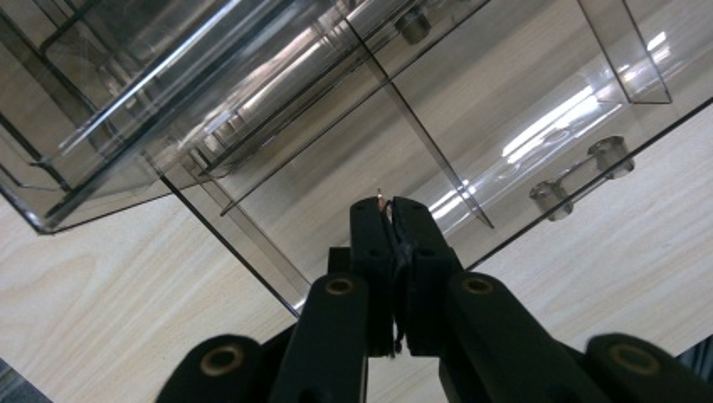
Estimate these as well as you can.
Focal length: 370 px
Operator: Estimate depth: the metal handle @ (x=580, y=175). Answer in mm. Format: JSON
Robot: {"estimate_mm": 125}
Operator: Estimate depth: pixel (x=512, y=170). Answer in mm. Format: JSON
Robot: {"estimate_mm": 176}
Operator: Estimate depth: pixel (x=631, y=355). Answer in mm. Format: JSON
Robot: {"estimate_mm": 54}
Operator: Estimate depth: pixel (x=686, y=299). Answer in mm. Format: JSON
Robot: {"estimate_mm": 190}
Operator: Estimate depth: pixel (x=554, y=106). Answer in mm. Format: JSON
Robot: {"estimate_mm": 170}
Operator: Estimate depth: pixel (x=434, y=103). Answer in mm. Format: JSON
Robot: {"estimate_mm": 170}
